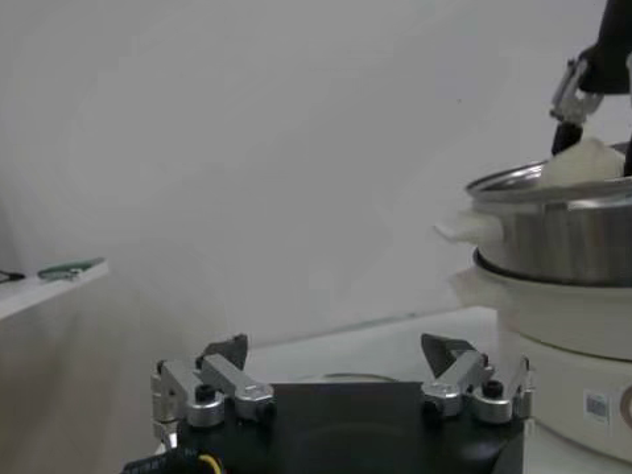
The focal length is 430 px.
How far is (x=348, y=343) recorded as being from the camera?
2.174ft

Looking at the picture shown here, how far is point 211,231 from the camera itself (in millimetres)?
732

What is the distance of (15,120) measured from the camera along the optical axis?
74.0cm

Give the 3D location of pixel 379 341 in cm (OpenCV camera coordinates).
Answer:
(9.5, 15.7, 65.1)

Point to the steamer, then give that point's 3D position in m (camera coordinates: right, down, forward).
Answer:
[619, 230], at (0.196, -0.004, 0.279)

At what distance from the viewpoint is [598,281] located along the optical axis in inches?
11.67

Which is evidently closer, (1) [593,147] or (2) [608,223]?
(2) [608,223]

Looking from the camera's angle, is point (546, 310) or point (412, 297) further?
point (412, 297)

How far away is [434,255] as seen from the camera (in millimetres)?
701

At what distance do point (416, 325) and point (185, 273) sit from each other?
39.6cm

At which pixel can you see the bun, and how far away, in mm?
[583, 163], 362 mm

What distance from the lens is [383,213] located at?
69.9 cm

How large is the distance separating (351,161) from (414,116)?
11.8 centimetres

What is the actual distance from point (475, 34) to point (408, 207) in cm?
27.3

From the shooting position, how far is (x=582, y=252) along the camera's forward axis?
29.9 centimetres

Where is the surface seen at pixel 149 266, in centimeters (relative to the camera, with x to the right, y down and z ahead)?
(-29.0, 5.1, 75.3)

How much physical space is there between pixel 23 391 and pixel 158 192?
0.483 m

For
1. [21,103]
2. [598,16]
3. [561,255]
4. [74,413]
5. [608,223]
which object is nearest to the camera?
[608,223]

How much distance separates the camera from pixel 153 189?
0.731 m
